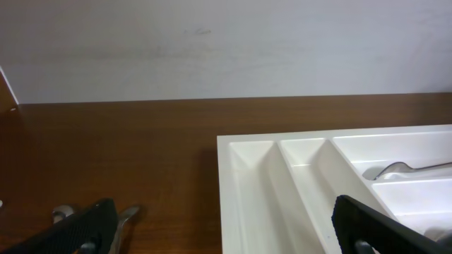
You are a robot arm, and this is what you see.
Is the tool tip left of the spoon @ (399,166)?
Yes

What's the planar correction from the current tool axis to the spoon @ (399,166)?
0.274 m to the right, then 0.142 m down

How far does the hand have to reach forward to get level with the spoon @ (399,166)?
0.226 m

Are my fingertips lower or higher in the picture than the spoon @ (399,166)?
Lower

